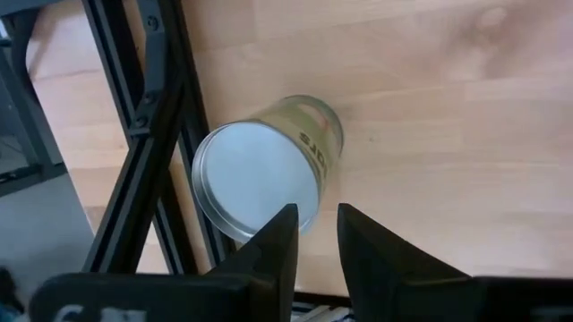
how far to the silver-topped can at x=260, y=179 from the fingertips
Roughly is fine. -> 49 mm
